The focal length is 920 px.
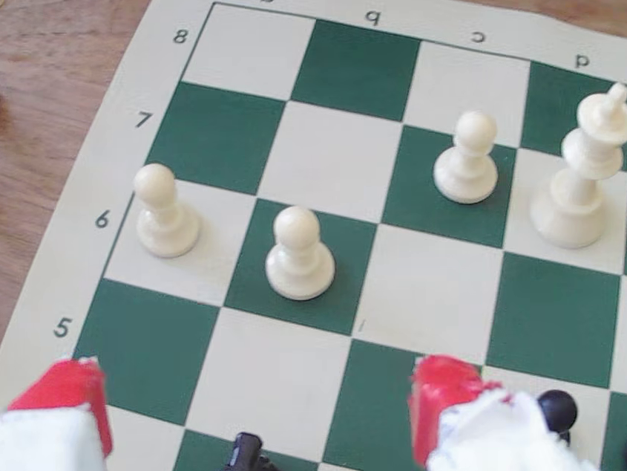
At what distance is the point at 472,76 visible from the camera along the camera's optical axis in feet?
0.975

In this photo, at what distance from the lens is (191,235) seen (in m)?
0.265

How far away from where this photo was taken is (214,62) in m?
0.302

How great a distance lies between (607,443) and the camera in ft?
0.772

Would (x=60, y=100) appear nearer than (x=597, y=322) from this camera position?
No

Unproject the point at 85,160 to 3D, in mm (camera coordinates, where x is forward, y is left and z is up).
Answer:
(282, 72, 23)

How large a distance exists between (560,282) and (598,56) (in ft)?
0.300

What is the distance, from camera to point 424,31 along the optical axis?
30.7 cm

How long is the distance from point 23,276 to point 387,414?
11.4 centimetres

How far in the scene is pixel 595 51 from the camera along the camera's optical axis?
0.303 metres

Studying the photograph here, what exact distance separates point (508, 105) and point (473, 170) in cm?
3.7

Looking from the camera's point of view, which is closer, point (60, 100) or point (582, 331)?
point (582, 331)

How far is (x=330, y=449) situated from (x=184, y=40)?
0.150m

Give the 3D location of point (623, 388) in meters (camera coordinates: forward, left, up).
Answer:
(0.243, -0.087, -0.044)

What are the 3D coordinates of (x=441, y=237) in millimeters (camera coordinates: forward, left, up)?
(268, -37, -1)

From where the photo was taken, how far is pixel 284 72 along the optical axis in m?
0.299

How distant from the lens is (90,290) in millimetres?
260

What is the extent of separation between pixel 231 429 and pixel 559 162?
0.429ft

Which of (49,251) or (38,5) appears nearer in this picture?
(49,251)

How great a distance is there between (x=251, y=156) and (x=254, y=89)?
0.026m

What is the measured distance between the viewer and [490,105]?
291 millimetres
